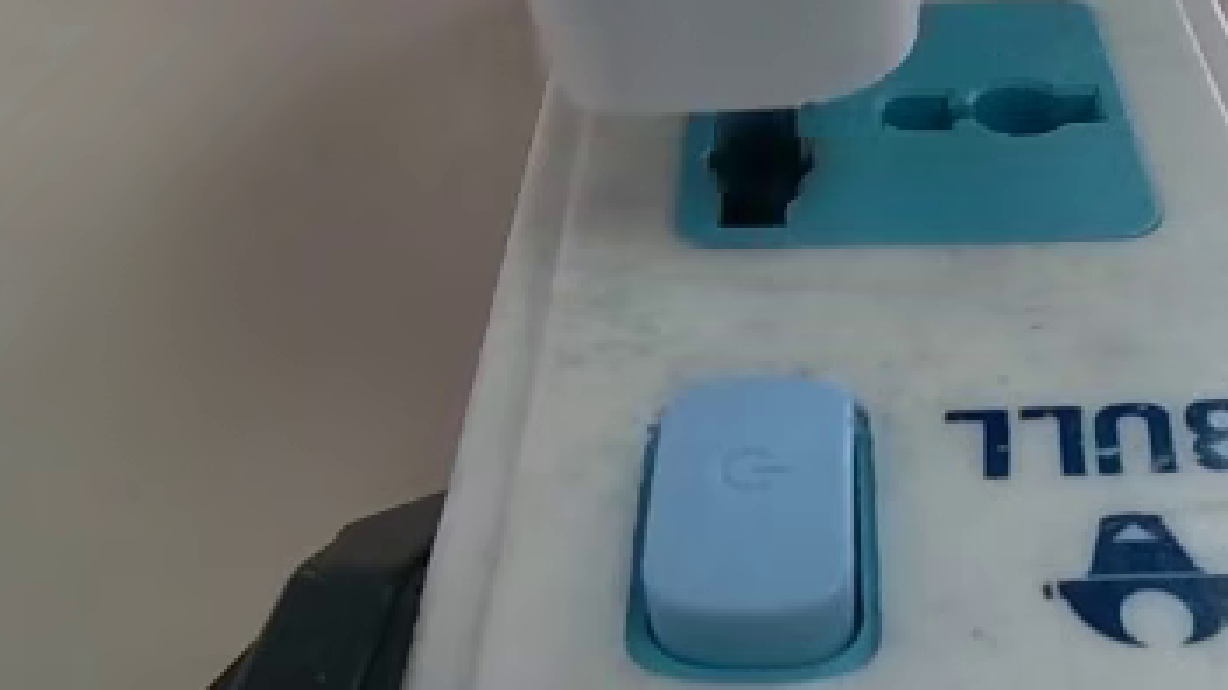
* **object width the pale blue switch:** 0.011 m
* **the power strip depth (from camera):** 0.079 m
